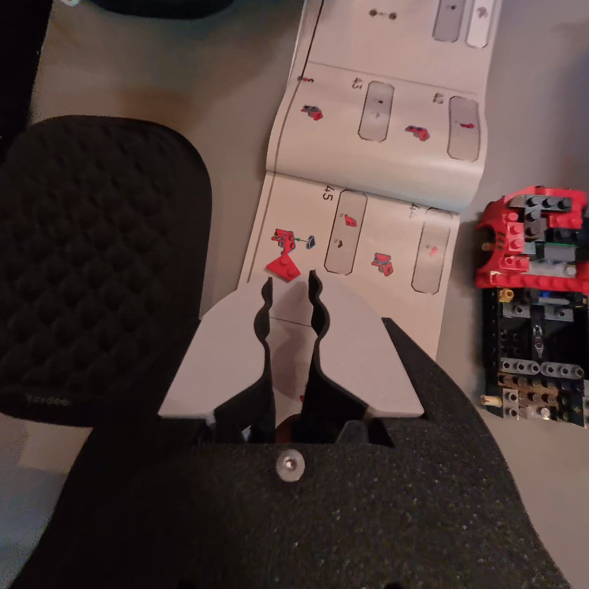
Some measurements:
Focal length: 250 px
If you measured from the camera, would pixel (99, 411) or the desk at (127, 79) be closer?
Pretty sure it's pixel (99, 411).
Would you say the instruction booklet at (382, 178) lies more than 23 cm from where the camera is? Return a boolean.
false
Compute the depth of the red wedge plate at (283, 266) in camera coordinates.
Around 15.4 cm.
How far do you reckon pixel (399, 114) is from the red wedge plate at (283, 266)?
Looks like 12.0 cm.
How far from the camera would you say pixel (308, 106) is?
Looks like 15.4 cm.
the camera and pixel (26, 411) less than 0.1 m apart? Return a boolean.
false
